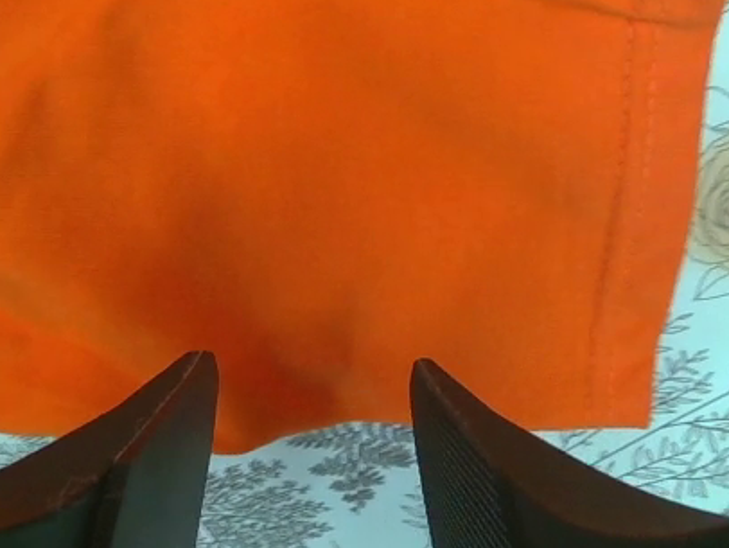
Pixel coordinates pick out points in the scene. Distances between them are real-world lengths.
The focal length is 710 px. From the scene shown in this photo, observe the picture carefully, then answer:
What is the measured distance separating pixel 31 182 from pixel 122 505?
105 mm

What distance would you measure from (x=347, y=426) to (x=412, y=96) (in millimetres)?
93

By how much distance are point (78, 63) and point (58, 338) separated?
70 mm

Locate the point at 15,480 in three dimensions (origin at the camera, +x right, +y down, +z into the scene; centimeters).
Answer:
(-4.0, 2.4, 7.8)

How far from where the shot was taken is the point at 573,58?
16.1 centimetres

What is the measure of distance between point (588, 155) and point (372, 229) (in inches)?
2.11

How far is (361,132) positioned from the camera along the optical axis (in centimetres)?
16.5

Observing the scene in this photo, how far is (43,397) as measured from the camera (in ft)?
0.591

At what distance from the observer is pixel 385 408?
196 millimetres

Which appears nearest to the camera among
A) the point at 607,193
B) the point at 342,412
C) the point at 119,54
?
the point at 119,54

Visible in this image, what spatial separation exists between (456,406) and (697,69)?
10.5 centimetres

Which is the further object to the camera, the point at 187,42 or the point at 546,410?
the point at 546,410

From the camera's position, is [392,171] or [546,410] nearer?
[392,171]

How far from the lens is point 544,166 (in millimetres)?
171

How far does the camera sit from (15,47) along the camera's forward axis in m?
0.151

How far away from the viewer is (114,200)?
164mm

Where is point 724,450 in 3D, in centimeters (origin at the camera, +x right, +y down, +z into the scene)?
(10.4, 5.1, 21.0)

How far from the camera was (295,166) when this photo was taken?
0.549ft

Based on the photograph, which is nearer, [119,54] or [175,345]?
[119,54]

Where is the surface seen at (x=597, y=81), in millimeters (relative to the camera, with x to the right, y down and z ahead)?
(53, -44, 164)

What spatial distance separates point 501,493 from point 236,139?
111 millimetres

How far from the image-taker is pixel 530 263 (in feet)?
0.592

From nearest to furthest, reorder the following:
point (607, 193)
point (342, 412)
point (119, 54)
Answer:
point (119, 54) < point (607, 193) < point (342, 412)
